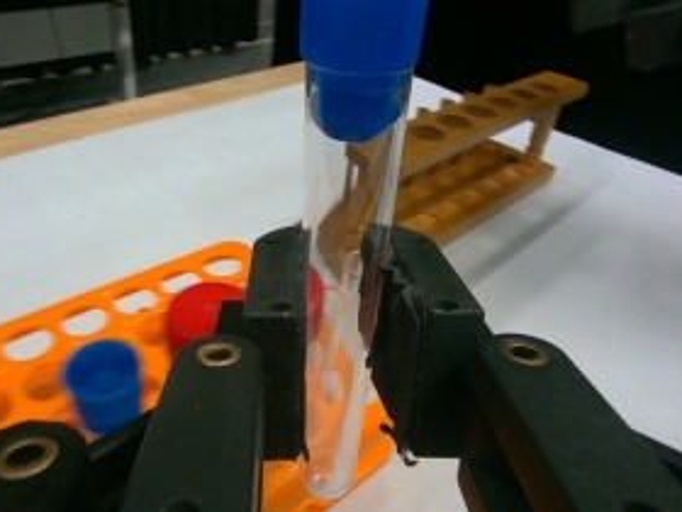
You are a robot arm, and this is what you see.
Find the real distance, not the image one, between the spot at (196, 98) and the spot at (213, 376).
about 562 millimeters

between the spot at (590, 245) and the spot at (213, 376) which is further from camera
the spot at (590, 245)

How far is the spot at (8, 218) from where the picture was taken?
about 328 millimeters

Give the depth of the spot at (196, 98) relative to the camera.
about 575 millimeters

